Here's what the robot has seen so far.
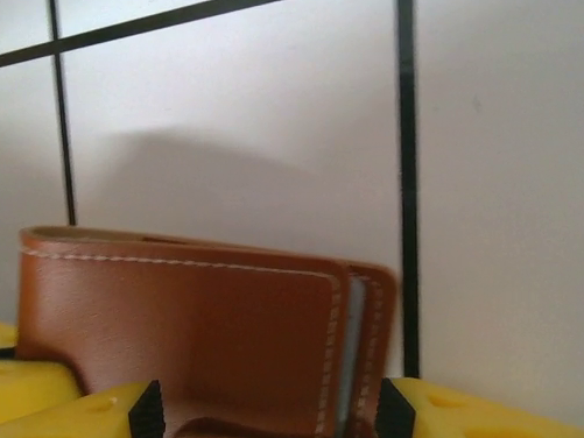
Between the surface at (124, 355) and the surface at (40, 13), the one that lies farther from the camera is the surface at (40, 13).
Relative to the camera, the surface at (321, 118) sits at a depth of 106 millimeters.
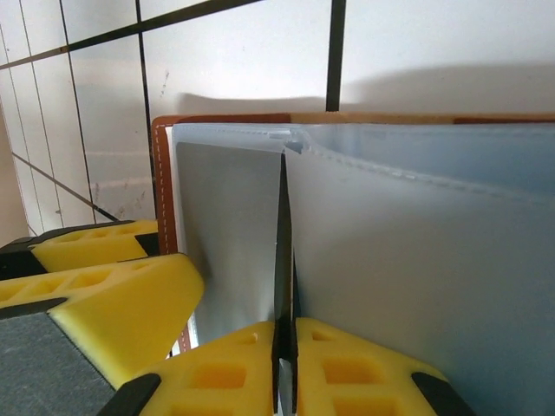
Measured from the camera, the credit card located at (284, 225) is 88 millimeters away.
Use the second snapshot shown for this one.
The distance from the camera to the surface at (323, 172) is 75 millimeters.
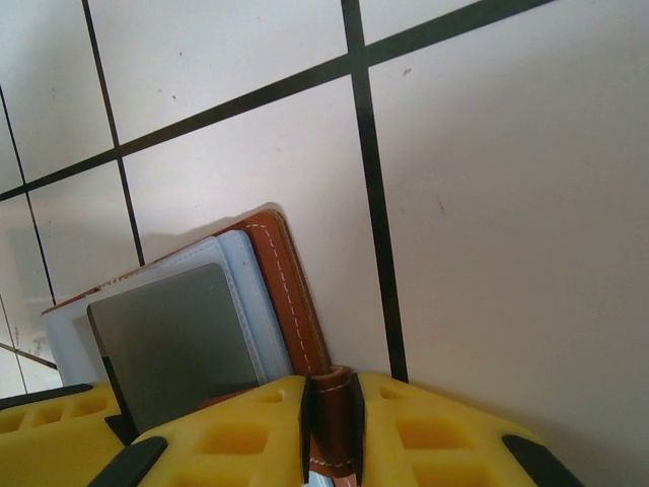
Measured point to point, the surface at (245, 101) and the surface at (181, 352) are 71 millimeters apart.
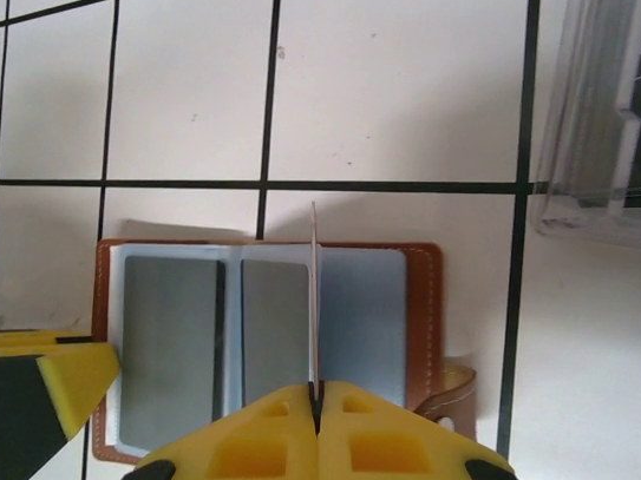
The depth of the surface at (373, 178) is 175 millimeters.
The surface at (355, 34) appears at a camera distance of 179 millimeters.
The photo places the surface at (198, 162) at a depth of 212 millimeters.
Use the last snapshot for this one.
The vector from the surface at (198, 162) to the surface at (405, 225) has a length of 101 millimeters.
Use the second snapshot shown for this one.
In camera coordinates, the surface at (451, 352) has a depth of 62 millimeters.
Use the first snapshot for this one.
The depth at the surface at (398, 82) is 99 millimeters.
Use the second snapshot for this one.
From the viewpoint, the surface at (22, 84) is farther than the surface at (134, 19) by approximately 175 millimeters.
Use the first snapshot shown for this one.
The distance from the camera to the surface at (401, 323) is 103 millimeters.
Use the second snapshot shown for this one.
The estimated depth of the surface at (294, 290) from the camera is 89 millimeters.
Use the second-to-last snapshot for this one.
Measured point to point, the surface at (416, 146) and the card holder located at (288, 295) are 45 millimeters apart.
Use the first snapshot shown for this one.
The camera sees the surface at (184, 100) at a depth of 118 millimeters.
